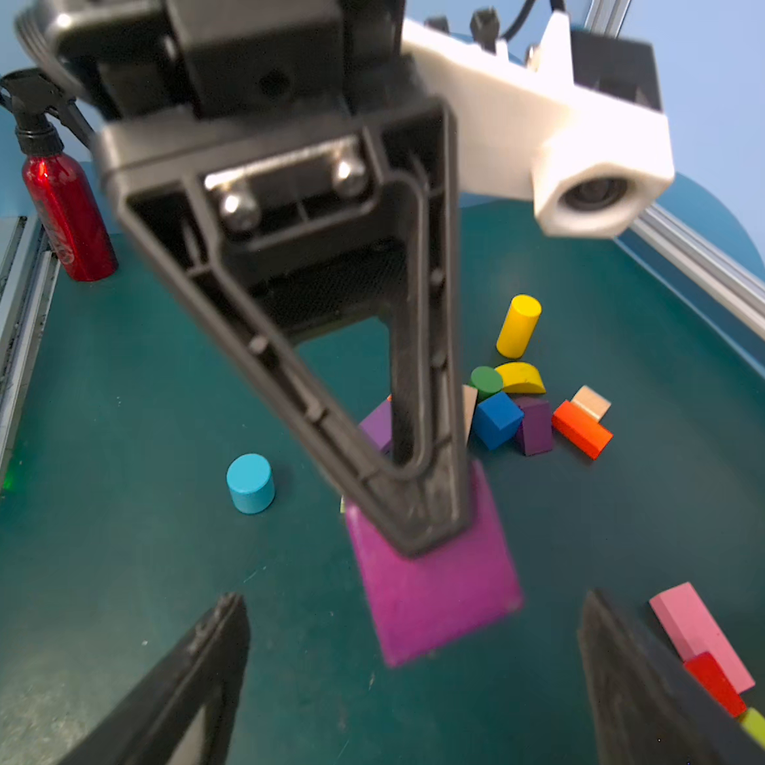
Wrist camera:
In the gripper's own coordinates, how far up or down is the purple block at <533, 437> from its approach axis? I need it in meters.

Move 0.138 m down.

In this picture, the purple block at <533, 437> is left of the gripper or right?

Right, judging by the image.

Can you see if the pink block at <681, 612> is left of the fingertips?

no

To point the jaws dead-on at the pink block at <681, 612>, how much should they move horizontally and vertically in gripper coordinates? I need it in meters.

Shift 0.191 m right and 0.190 m down.

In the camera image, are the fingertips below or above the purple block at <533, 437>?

In the camera image, the fingertips are below the purple block at <533, 437>.

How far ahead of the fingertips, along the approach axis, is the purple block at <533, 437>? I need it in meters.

0.265 m from the fingertips.

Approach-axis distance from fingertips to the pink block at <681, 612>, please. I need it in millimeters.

Something like 143 mm.

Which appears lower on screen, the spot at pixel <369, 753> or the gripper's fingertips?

The spot at pixel <369, 753> is lower in the image.

